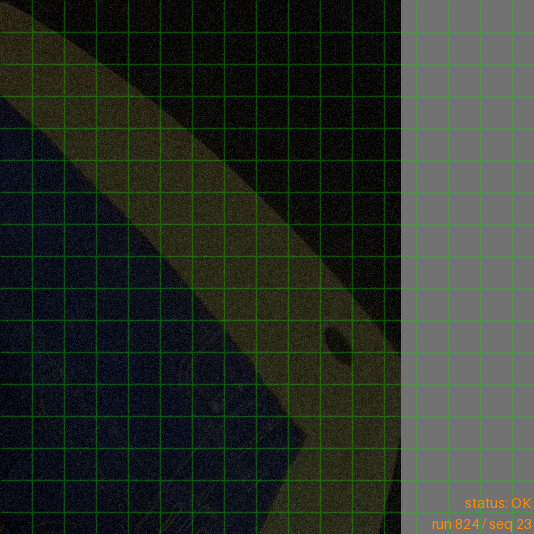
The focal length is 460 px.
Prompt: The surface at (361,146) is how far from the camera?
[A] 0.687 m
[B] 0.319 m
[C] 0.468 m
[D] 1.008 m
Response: [C]

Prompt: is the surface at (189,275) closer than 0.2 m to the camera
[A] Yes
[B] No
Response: [B]

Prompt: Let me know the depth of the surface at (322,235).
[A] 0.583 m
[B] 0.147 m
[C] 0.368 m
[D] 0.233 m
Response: [A]

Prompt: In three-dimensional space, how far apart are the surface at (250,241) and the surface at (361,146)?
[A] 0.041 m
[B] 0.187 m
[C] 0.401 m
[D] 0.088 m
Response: [B]

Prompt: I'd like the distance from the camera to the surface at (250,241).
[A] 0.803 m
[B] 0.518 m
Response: [B]

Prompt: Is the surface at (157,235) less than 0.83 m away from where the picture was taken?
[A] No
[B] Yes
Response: [B]

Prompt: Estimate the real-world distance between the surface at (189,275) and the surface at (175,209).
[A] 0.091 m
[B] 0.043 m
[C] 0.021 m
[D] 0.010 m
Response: [A]

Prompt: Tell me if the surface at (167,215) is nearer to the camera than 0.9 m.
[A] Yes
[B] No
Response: [A]

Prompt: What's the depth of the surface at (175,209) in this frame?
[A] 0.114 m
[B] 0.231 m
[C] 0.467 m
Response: [C]

